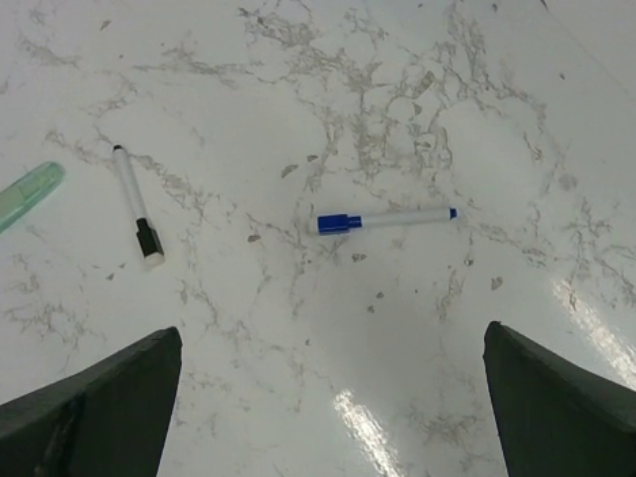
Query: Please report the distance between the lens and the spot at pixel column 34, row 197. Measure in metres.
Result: About 0.463 metres from the camera.
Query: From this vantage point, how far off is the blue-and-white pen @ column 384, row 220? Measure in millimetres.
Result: That's 405 millimetres.
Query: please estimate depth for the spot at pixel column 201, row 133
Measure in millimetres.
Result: About 456 millimetres.
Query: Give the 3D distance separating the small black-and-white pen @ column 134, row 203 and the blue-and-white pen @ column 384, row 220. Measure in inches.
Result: Somewhere around 8.2 inches.
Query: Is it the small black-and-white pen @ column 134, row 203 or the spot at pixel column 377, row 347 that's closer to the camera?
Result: The spot at pixel column 377, row 347, by the look of it.
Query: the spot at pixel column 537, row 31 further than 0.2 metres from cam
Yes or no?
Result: Yes
